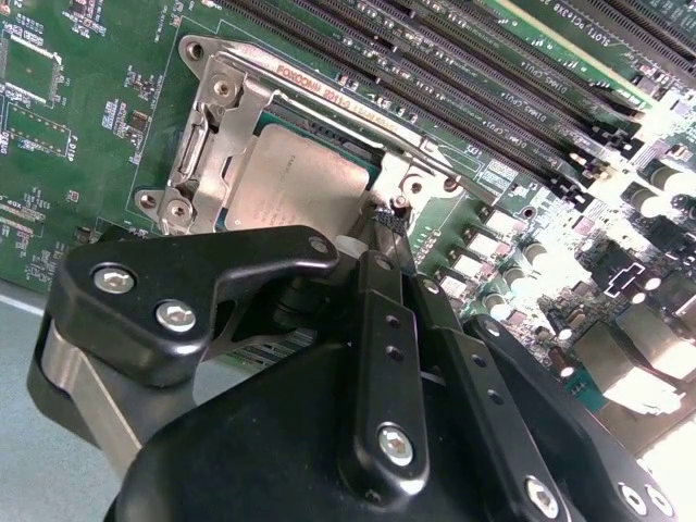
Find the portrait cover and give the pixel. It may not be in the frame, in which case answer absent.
absent
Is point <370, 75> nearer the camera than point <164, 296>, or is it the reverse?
point <164, 296>
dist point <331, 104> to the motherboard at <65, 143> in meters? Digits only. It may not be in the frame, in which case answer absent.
0.093
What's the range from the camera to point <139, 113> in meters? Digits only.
0.141
